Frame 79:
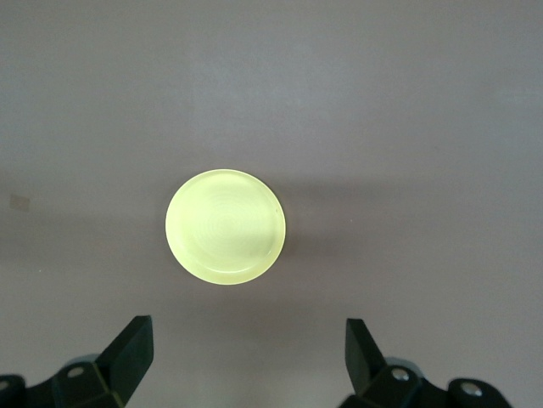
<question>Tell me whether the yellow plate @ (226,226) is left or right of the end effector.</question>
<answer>left</answer>
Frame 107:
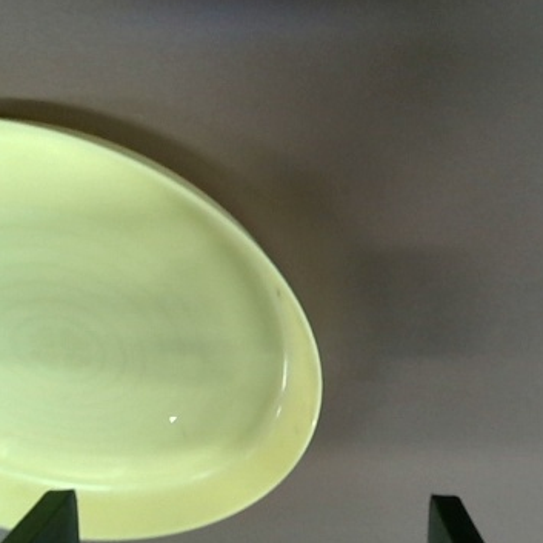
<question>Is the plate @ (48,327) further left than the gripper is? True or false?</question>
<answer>true</answer>
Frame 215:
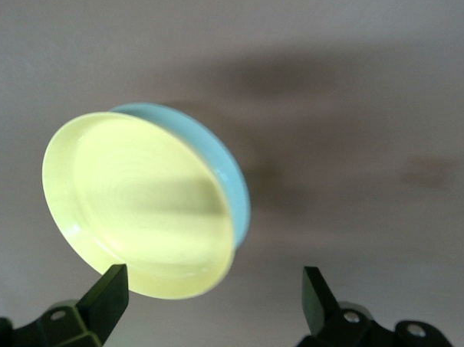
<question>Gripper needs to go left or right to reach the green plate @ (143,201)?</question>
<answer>left</answer>
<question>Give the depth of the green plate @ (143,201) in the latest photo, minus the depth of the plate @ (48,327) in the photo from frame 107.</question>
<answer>6.1 cm</answer>
